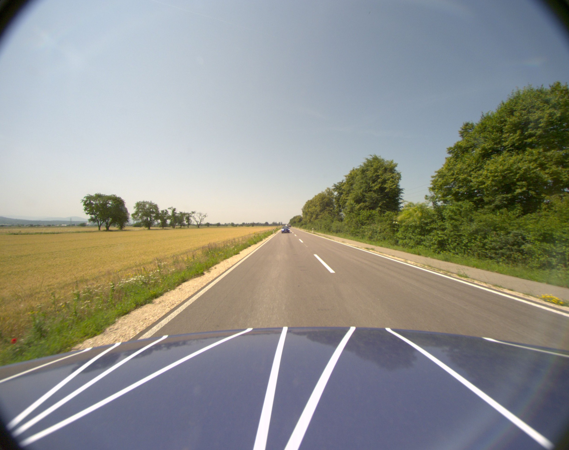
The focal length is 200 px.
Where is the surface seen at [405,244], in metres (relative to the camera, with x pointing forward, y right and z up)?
(15.31, 9.16, -1.30)

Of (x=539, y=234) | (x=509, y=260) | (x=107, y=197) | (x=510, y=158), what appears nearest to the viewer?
(x=539, y=234)

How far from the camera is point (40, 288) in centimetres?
775

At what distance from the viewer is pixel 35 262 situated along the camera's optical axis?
1349cm

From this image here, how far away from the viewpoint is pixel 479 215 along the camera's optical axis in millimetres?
11213

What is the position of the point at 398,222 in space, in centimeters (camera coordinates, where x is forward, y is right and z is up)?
(1679, 951, 36)

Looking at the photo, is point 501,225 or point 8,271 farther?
point 8,271

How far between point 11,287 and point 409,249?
2150cm

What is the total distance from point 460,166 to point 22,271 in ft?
89.6

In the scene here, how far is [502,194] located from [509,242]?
6324mm

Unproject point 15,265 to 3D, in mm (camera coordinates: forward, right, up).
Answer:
(12638, -17108, -2440)

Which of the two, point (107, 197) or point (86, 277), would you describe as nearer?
point (86, 277)

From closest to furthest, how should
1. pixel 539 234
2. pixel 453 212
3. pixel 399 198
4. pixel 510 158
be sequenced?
pixel 539 234 < pixel 453 212 < pixel 510 158 < pixel 399 198

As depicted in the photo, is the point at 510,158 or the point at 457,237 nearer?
the point at 457,237

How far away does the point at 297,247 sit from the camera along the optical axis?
48.8 ft

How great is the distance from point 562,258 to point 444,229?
522cm

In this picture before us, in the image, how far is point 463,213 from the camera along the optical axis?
1075 centimetres

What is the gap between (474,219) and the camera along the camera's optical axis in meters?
11.2

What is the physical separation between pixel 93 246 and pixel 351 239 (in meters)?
30.2

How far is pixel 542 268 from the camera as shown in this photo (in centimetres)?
727

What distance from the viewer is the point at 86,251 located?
1780 centimetres

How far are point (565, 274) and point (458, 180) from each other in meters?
7.72

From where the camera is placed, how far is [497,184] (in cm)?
1226
